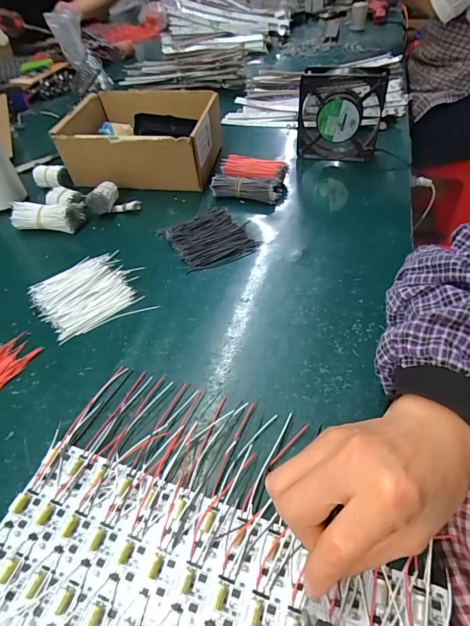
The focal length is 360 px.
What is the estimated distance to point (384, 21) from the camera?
1191 millimetres

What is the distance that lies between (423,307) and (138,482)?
26.3 centimetres

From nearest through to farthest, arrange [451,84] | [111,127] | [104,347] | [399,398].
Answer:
[399,398], [104,347], [111,127], [451,84]

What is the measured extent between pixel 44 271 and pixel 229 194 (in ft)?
0.888

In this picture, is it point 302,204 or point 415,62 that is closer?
point 302,204

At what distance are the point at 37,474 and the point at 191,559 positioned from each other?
13.8 centimetres

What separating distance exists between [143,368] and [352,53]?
3.529 feet

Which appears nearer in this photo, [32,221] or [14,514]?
[14,514]

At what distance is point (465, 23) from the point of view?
0.831m

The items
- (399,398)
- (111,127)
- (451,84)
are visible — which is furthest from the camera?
(451,84)

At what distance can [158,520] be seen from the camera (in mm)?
254

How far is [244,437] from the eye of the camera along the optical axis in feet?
0.960

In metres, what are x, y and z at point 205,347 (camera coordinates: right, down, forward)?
(-0.029, 0.034, 0.358)

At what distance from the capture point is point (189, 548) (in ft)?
0.792

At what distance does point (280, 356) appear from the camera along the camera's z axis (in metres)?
0.343

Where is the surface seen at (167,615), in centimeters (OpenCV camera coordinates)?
(-4.0, 18.2, 21.8)

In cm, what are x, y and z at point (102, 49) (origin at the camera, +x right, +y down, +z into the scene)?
(-44.5, -88.4, 122.1)

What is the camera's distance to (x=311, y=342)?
0.350m

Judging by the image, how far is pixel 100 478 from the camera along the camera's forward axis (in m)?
0.272

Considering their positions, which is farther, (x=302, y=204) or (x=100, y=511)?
(x=302, y=204)

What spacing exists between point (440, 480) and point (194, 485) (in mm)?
163

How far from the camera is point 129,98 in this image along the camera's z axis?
644 mm

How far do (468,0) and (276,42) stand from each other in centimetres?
58.1
